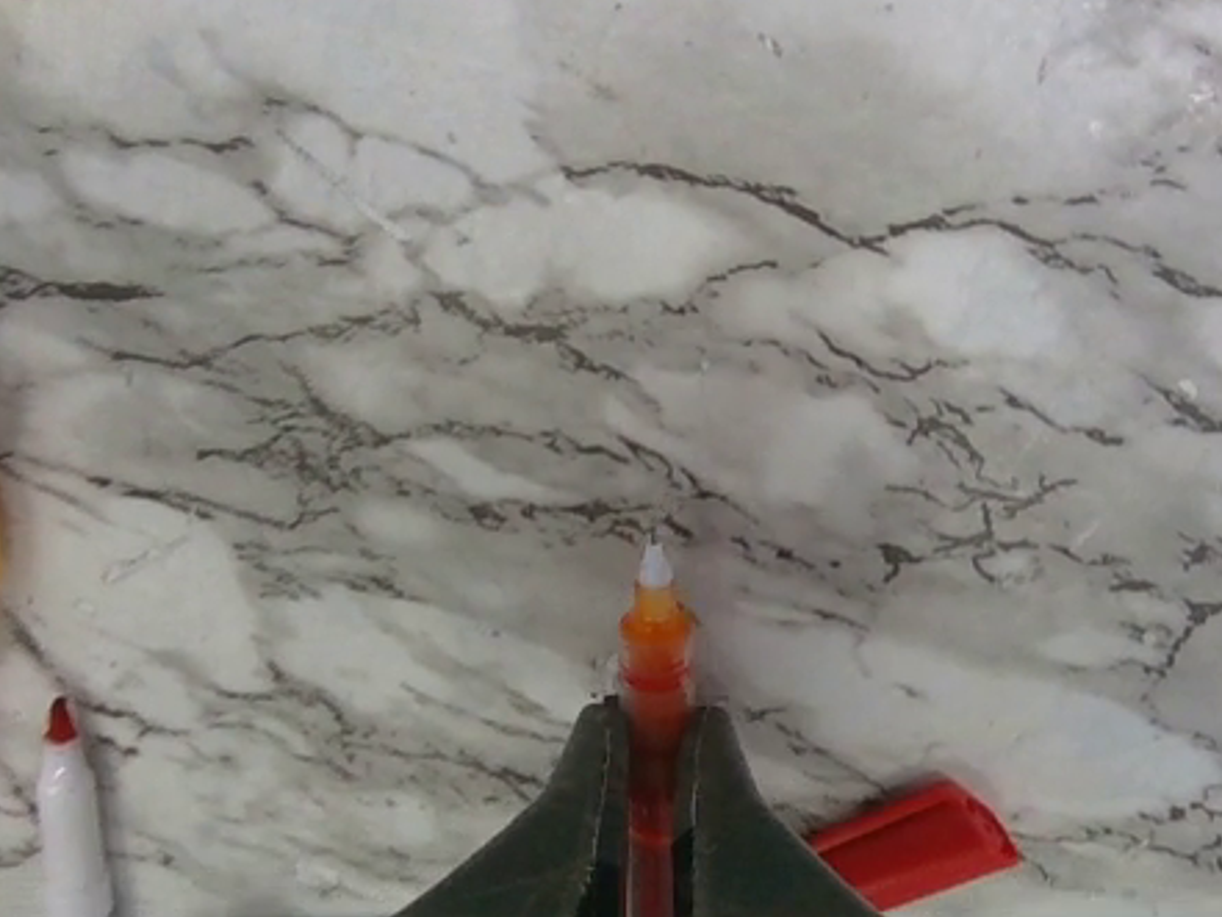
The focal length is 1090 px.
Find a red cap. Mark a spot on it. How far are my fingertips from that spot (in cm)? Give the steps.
Where the fingertips would meet: at (672, 729), depth ≈ 14.9 cm
Red cap: at (932, 840), depth ≈ 15.7 cm
Forward = object depth − fingertip depth = 15.7 − 14.9 = 0.8 cm
Right of the fingertips ≈ 3.7 cm
Down from the fingertips ≈ 1.7 cm
Distance = √(forward² + right² + down²) = √(0.8² + 3.7² + 1.7²) = 4.1 cm
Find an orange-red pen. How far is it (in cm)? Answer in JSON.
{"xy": [655, 633], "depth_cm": 13.5}
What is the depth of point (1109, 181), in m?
0.119
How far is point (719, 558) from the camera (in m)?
0.146
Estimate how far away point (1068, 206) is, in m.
0.121
